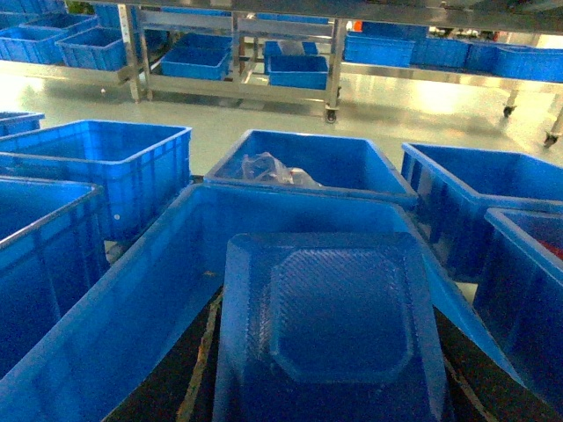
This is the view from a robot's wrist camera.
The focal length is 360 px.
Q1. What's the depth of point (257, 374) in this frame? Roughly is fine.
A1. Roughly 7 centimetres.

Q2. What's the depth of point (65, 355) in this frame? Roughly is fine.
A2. Roughly 24 centimetres.

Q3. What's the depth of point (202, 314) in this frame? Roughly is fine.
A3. Roughly 7 centimetres.

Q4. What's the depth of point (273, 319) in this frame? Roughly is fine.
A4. Roughly 7 centimetres.

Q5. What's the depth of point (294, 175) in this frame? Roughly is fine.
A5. Roughly 88 centimetres.

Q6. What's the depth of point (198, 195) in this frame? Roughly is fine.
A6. Roughly 54 centimetres.

